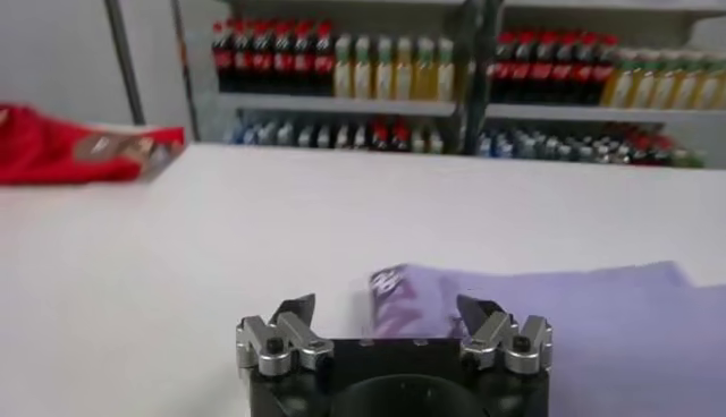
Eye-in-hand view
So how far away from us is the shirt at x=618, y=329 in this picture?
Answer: 0.29 m.
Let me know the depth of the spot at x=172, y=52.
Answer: 1.86 m.
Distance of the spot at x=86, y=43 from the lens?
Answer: 1.83 m.
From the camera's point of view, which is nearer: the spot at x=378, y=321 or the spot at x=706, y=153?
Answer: The spot at x=378, y=321.
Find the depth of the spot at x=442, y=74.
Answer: 1.31 m.
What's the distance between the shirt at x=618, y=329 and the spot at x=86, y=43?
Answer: 2.38 m.
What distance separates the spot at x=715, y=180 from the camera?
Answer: 0.57 m.
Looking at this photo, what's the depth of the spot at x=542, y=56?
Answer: 1.28 m.
